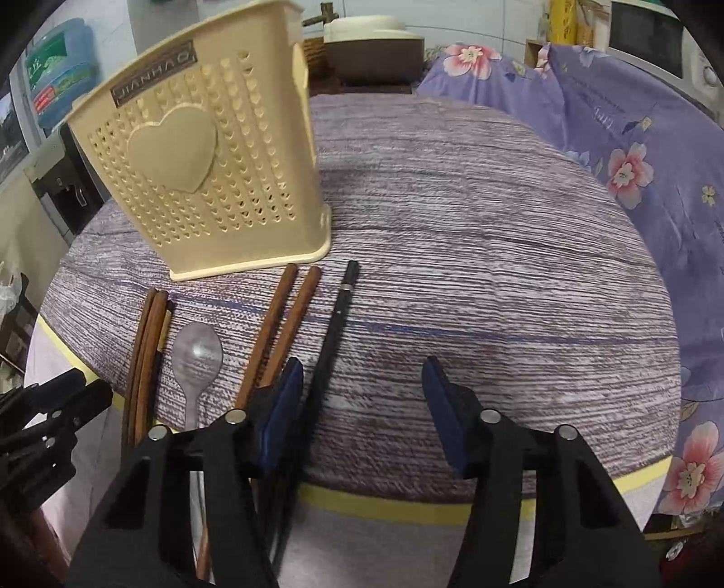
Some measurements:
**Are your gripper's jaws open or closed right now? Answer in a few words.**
Open

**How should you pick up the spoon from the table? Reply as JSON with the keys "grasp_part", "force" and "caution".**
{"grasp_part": "handle", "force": "gentle but firm", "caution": "avoid knocking the chopsticks lying on either side"}

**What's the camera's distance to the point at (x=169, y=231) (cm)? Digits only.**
14.8

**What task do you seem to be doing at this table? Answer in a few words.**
Sorting chopsticks and a spoon

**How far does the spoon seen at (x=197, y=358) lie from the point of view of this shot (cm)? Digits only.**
14.2

